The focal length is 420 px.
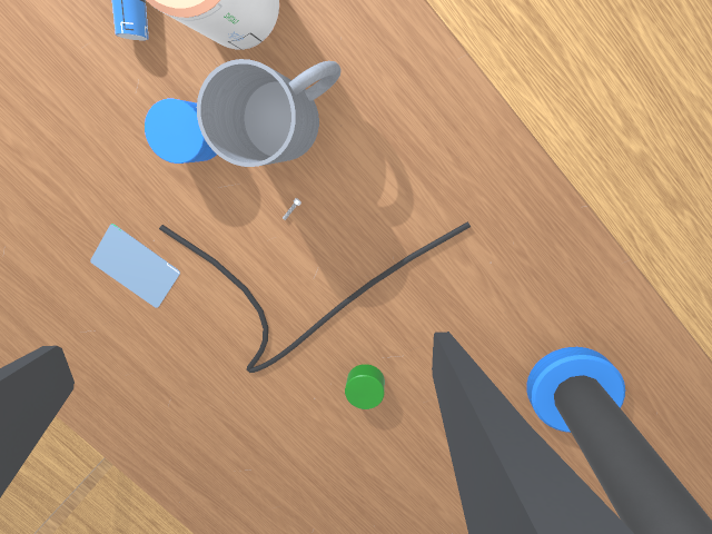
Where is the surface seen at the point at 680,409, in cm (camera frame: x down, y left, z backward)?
(14.8, -33.6, -43.4)

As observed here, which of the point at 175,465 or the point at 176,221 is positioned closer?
the point at 176,221

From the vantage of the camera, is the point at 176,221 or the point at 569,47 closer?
the point at 176,221

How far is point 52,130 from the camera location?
1.352ft

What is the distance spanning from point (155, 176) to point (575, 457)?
1.760 ft

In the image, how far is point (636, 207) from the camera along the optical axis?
1.217 meters

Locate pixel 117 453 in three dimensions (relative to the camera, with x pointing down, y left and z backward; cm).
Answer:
(23.2, 29.7, -52.2)

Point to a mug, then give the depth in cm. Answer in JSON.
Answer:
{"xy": [261, 111], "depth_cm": 38.4}

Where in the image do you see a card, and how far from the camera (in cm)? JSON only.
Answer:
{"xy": [135, 266], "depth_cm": 44.5}

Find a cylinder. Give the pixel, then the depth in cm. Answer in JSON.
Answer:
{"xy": [176, 132], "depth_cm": 35.6}

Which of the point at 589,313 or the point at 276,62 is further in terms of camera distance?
the point at 589,313

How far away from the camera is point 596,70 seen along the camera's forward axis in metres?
1.126

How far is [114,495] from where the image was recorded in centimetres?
173.0

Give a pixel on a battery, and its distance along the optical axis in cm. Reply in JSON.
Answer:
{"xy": [130, 19], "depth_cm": 35.4}

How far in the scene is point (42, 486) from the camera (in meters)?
1.754

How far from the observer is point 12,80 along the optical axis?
0.402 meters

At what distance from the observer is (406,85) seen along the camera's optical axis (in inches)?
14.58

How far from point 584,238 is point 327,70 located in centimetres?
27.7

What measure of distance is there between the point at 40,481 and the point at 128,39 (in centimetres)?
207.3

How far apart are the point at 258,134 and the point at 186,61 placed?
3.56 inches

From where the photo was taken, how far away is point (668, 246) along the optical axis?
1240mm

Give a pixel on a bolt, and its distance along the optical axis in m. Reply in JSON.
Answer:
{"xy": [292, 208], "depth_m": 0.407}
